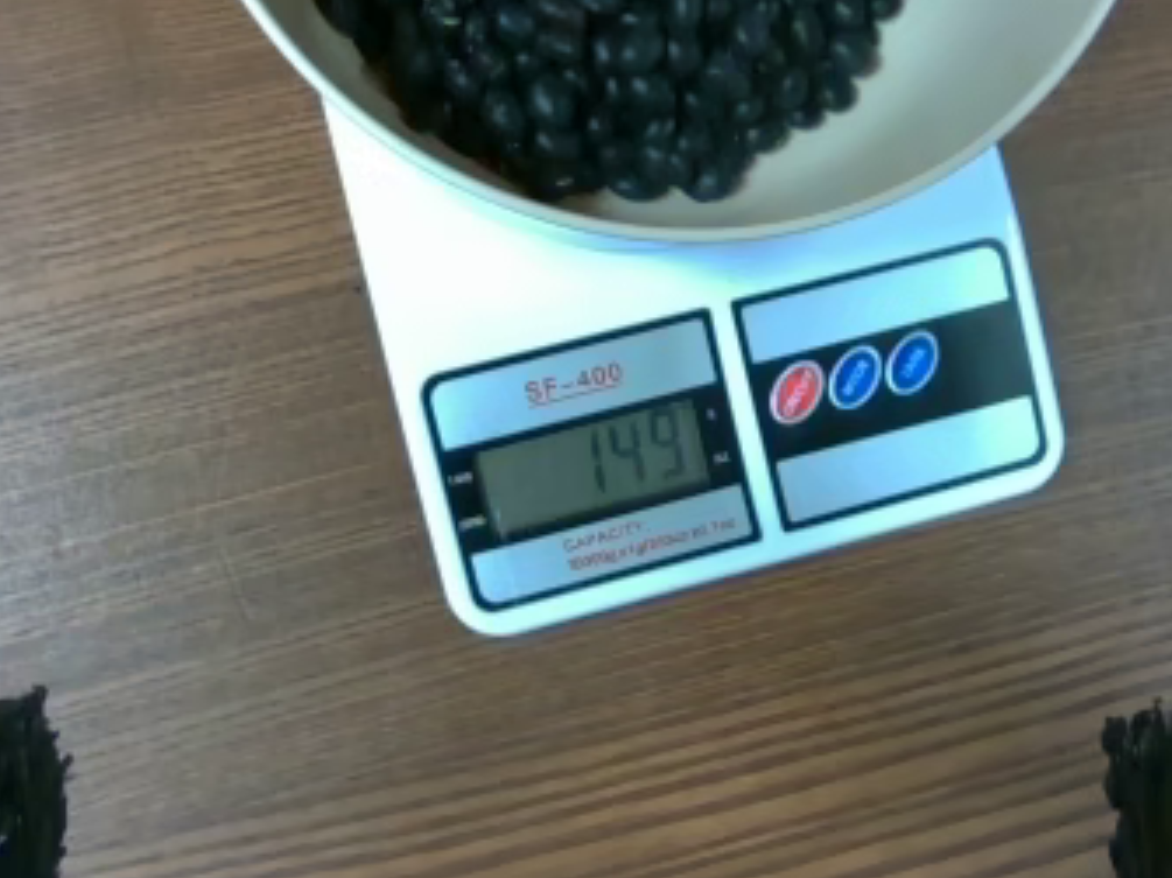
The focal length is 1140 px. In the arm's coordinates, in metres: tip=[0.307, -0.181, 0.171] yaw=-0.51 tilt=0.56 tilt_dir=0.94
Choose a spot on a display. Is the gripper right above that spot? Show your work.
Display: at (568, 473)
Where the gripper would land: (555, 590)
Offset right in the image ≈ 0.003 m
Offset up in the image ≈ 0.026 m
Image right, in the arm's axes = (cos(yaw), sin(yaw)) = (cos(-0.51), sin(-0.51)) = (0.873, -0.488)
Image up, in the arm's axes = (-sin(yaw), cos(yaw)) = (0.488, 0.873)
Move = offset right × image right + offset up × image up = 0.003 × (0.873, -0.488) + 0.026 × (0.488, 0.873) = (0.015, 0.021) m
Goal = tip + move = (0.307, -0.181) + (0.015, 0.021) = (0.322, -0.160) m
Distance to move = √(0.015² + 0.021²) = 0.026 m
Lined up (within 0.02 m)? 0.026 ≥ 0.02, so no
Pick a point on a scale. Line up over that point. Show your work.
Scale: at (694, 407)
Where the gripper would land: (555, 590)
Offset right in the image ≈ 0.031 m
Offset up in the image ≈ 0.041 m
Image right, in the arm's axes = (cos(yaw), sin(yaw)) = (cos(-0.51), sin(-0.51)) = (0.873, -0.488)
Image up, in the arm's axes = (-sin(yaw), cos(yaw)) = (0.488, 0.873)
Move = offset right × image right + offset up × image up = 0.031 × (0.873, -0.488) + 0.041 × (0.488, 0.873) = (0.047, 0.021) m
Goal = tip + move = (0.307, -0.181) + (0.047, 0.021) = (0.354, -0.160) m
Distance to move = √(0.047² + 0.021²) = 0.051 m
Lined up before the move (within 0.02 m)? 0.051 ≥ 0.02, so no
